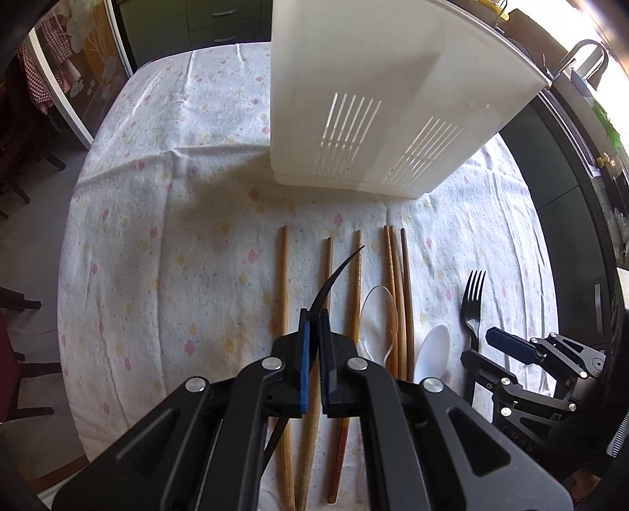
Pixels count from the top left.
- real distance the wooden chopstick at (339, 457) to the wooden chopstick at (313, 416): 4.3 centimeters
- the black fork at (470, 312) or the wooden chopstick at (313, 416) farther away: the black fork
